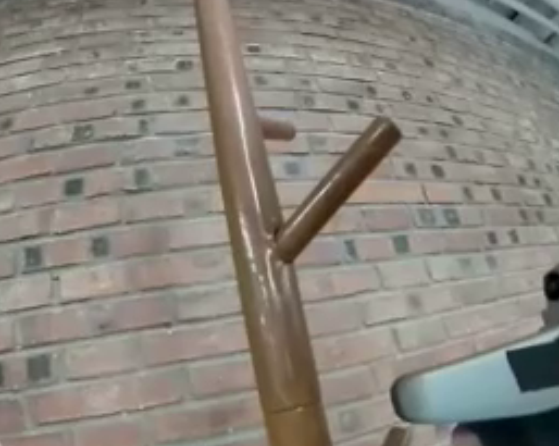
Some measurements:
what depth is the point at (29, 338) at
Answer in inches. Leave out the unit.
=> 15.8
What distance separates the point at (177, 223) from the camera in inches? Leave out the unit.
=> 21.2
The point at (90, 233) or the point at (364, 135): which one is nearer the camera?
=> point at (364, 135)
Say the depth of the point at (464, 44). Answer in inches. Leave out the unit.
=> 44.5
